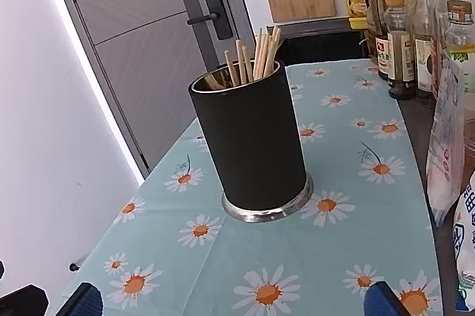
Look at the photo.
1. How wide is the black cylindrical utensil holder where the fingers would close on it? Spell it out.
Ten centimetres.
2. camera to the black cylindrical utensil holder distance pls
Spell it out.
Thirty-two centimetres.
